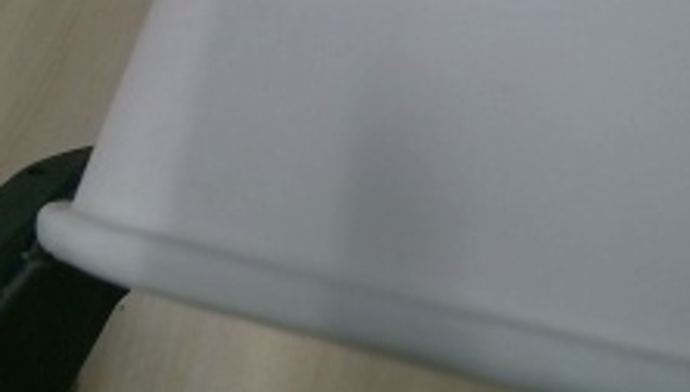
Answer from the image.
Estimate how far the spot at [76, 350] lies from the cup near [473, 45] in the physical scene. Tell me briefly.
Estimated: 5.3 centimetres.
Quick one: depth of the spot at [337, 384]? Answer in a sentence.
The depth is 20.3 centimetres.
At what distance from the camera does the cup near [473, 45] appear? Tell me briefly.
5.8 centimetres.
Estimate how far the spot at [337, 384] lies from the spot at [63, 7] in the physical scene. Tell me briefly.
approx 16.0 centimetres
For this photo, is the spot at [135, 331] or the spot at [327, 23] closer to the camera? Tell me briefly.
The spot at [327, 23].
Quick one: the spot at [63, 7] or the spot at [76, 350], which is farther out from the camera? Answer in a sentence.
That's the spot at [63, 7].
